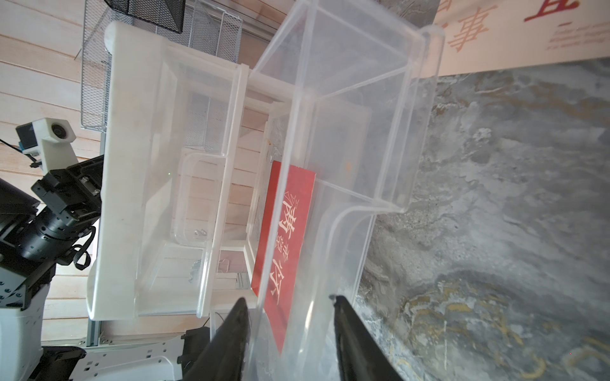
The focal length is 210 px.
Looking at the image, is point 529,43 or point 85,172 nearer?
point 529,43

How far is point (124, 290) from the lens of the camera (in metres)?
0.188

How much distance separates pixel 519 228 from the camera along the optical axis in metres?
0.109

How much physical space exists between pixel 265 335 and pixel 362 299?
0.314 ft

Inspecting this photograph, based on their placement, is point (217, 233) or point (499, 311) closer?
point (499, 311)

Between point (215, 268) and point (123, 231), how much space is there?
0.083 m

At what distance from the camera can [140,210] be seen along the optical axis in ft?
0.577

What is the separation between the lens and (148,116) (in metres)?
0.165

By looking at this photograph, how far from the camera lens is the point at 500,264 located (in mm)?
115

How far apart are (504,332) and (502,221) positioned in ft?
0.174

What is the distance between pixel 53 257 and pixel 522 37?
534mm

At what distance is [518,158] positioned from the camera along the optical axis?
11.3 centimetres

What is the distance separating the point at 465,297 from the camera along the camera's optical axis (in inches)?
5.01

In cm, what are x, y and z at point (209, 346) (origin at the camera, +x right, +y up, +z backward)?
(-2.5, -4.4, -6.3)

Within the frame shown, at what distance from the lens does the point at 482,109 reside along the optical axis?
0.132 m

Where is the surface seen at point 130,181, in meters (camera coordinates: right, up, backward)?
(-0.128, 0.005, -0.168)

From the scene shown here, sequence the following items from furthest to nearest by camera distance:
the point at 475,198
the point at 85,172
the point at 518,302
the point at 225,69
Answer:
1. the point at 85,172
2. the point at 225,69
3. the point at 475,198
4. the point at 518,302
